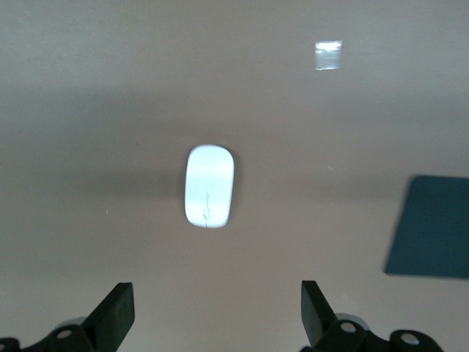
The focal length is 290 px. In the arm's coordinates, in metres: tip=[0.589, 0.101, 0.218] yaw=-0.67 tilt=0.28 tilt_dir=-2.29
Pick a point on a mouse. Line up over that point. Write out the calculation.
Mouse: pixel (210, 163)
Where the gripper would land: (230, 169)
Error right in the picture ≈ -0.025 m
Error up in the picture ≈ 0.008 m
Picture right, in the arm's axes = (cos(yaw), sin(yaw)) = (cos(-0.67), sin(-0.67)) = (0.784, -0.621)
Picture up, in the arm's axes = (-sin(yaw), cos(yaw)) = (0.621, 0.784)
Move = error right × picture right + error up × picture up = -0.025 × (0.784, -0.621) + 0.008 × (0.621, 0.784) = (-0.015, 0.022) m
Goal = tip + move = (0.589, 0.101) + (-0.015, 0.022) = (0.574, 0.123) m
Distance to move = √((-0.015)² + 0.022²) = 0.027 m
Lined up before the move (within 0.02 m)? 0.027 ≥ 0.02, so no
